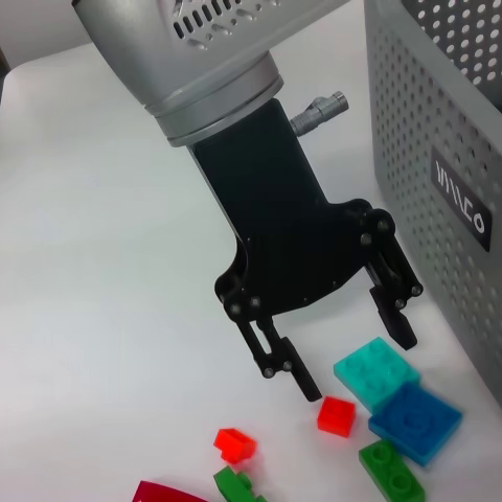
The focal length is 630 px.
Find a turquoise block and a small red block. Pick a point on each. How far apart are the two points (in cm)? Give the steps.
Turquoise block: pixel (374, 374), depth ≈ 32.9 cm
Small red block: pixel (335, 414), depth ≈ 32.3 cm
Difference in the image plane ≈ 2.9 cm
Depth difference = 32.9 - 32.3 = 0.6 cm
Straight-line distance = √(difference in the image plane² + depth difference²) = √(2.9² + 0.6²) = 3.0 cm
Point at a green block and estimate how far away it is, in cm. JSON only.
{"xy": [389, 466], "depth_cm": 29.7}
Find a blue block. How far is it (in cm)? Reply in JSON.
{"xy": [414, 420], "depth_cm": 30.8}
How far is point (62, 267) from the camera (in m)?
0.474
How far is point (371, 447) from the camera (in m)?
0.306
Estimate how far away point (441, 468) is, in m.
0.300
